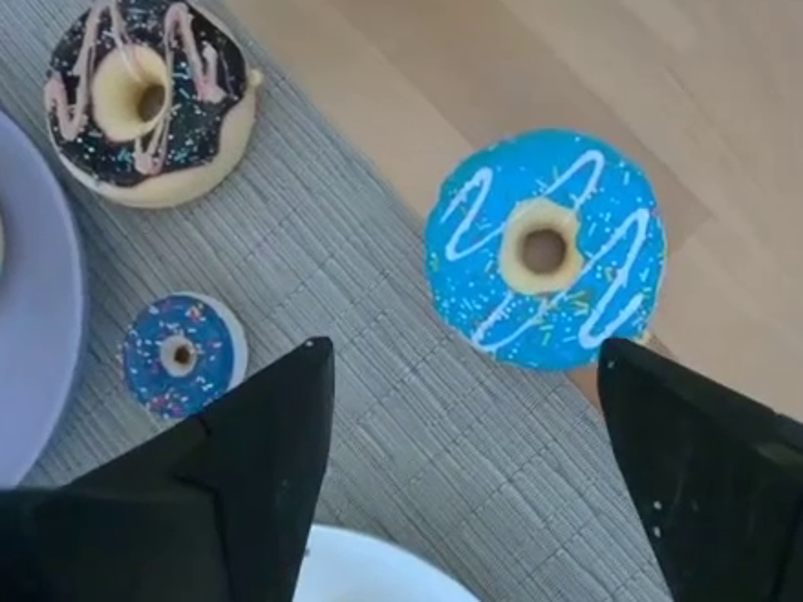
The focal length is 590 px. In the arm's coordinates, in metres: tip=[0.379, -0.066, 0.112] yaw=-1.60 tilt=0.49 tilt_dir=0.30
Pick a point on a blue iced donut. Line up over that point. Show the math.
Blue iced donut: pixel (546, 273)
Where the gripper would land: (498, 356)
Error right in the picture ≈ 0.016 m
Error up in the picture ≈ 0.027 m
Picture right, in the arm's axes = (cos(yaw), sin(yaw)) = (cos(-1.60), sin(-1.60)) = (-0.029, -1.000)
Picture up, in the arm's axes = (-sin(yaw), cos(yaw)) = (1.000, -0.029)
Move = error right · picture right + error up · picture up = 0.016 · (-0.029, -1.000) + 0.027 · (1.000, -0.029) = (0.027, -0.017) m
Target = tip + move = (0.379, -0.066) + (0.027, -0.017) = (0.406, -0.083) m
Length of the move = √(0.027² + (-0.017)²) = 0.032 m
Lined up before the move (within 0.02 m)? 0.032 ≥ 0.02, so no
